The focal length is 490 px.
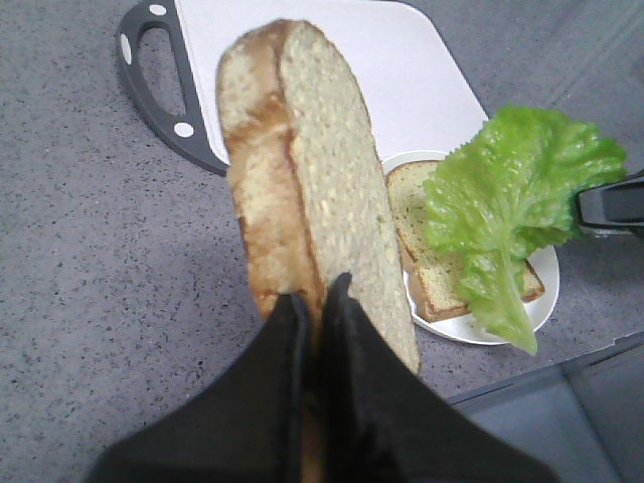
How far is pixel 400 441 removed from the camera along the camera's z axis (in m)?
0.062

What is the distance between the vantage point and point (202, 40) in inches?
18.55

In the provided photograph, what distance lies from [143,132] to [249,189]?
12.29 inches

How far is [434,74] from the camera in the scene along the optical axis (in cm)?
54.8

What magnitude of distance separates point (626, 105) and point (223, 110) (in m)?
0.679

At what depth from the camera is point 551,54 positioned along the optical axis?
2.173 ft

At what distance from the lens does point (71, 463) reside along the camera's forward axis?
26.9 centimetres

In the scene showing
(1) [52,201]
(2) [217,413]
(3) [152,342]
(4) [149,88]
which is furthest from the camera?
(4) [149,88]

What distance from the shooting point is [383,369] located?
0.284 feet

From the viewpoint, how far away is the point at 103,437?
28.0 centimetres

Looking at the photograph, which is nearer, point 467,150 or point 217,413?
point 217,413

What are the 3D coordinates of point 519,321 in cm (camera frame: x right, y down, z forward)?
(13.6, 7.1, 34.2)

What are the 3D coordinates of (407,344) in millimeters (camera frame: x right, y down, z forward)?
(32, 48, 191)

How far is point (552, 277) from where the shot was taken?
41.8 centimetres

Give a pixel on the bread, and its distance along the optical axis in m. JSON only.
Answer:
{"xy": [302, 172], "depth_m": 0.122}

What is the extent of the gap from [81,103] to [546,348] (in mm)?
422

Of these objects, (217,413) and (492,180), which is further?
(492,180)

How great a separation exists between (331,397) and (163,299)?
9.97 inches
